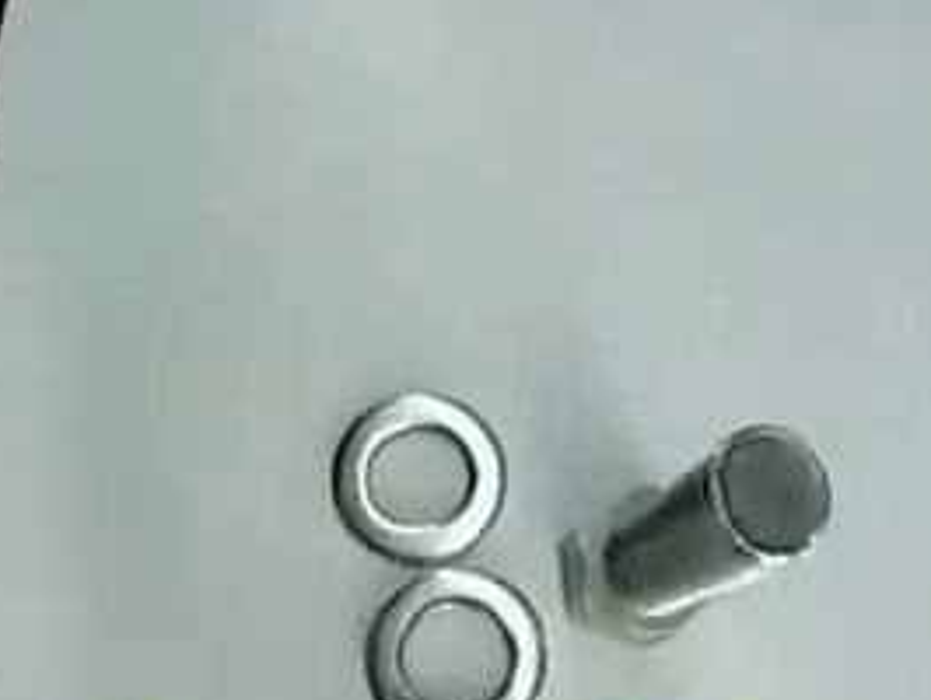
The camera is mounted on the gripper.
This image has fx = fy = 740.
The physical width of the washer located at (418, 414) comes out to 3.6 cm.
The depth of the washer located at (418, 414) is 16.2 cm.
